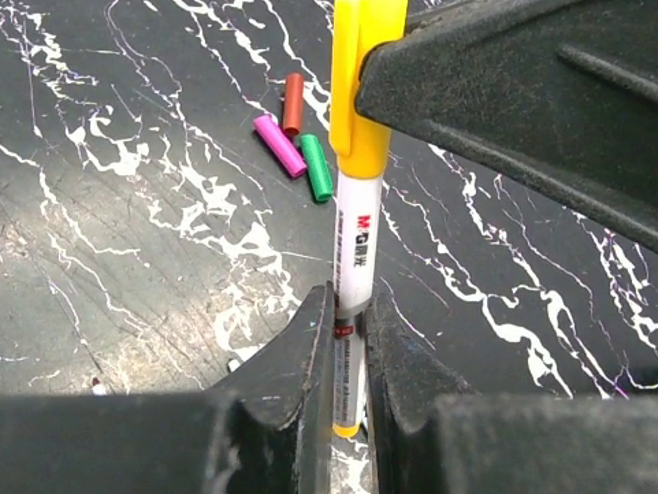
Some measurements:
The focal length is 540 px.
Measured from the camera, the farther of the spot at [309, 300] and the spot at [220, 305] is the spot at [220, 305].
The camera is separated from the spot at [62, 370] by 10 inches.
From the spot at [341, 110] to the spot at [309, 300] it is 2 inches.
